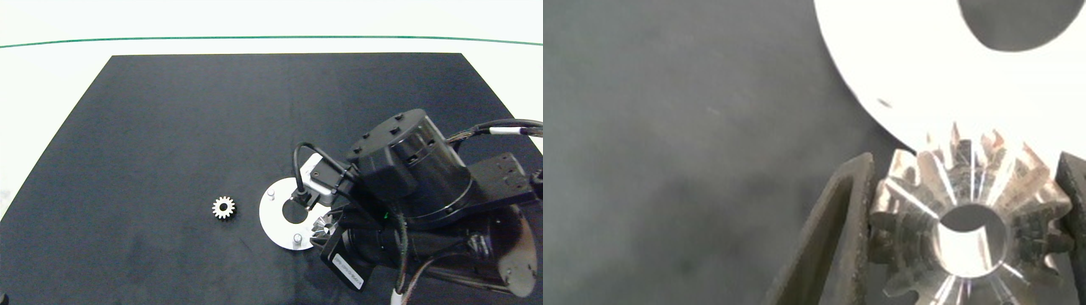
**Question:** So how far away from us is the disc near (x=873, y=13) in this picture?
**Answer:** 187 millimetres

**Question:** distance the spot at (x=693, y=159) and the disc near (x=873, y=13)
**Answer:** 91 millimetres

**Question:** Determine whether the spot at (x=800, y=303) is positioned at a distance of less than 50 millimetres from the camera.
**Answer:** no

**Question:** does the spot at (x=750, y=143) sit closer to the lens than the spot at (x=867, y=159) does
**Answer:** no

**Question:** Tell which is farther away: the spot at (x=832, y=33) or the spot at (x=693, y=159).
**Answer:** the spot at (x=693, y=159)

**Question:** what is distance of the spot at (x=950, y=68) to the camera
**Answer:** 183 millimetres

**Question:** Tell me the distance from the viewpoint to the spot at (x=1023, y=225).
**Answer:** 98 millimetres

